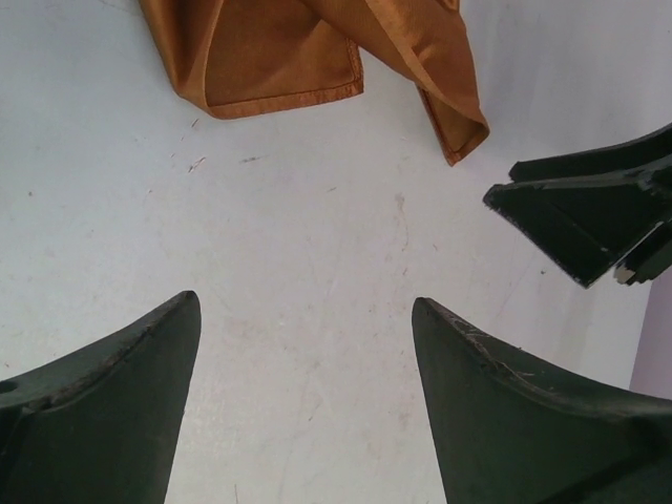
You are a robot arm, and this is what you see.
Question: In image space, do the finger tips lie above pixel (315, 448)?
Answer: yep

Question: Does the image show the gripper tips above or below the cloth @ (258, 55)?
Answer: below

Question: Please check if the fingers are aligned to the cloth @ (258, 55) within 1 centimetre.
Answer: nope

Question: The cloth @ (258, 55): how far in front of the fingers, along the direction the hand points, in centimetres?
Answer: about 15.1 centimetres

